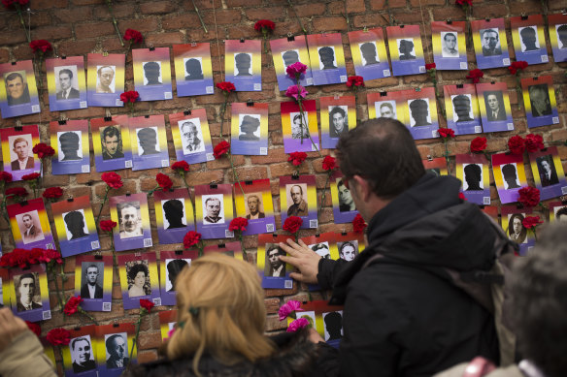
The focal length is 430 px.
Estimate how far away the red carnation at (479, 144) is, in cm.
246.5
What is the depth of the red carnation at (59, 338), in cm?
218.0
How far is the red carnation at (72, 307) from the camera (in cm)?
222.1
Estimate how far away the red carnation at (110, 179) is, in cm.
223.8
